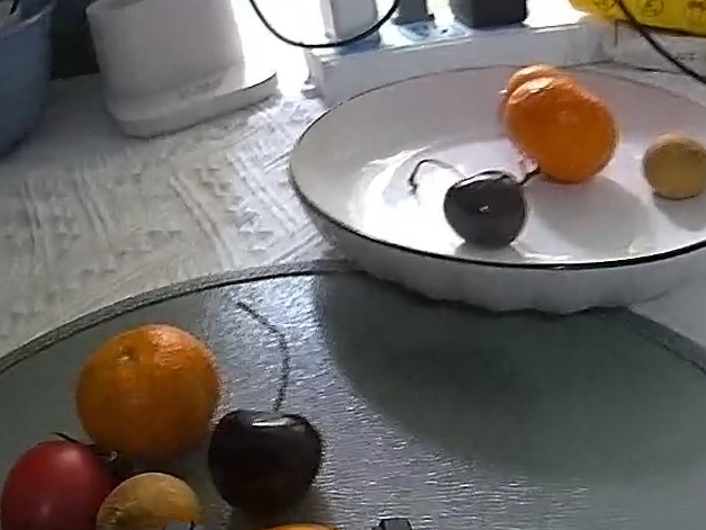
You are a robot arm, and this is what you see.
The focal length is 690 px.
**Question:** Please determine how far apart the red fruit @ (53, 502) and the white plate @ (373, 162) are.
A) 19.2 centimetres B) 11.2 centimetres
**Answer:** A) 19.2 centimetres

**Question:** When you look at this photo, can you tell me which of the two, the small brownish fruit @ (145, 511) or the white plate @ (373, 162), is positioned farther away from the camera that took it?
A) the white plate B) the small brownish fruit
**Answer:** A) the white plate

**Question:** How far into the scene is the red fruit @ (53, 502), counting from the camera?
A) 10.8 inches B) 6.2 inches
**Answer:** B) 6.2 inches

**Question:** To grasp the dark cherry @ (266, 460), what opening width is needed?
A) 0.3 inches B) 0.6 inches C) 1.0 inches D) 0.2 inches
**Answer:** C) 1.0 inches

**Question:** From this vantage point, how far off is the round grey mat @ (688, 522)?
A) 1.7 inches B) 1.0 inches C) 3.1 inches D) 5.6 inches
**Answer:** D) 5.6 inches

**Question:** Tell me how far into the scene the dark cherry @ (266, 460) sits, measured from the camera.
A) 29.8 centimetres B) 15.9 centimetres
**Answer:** B) 15.9 centimetres

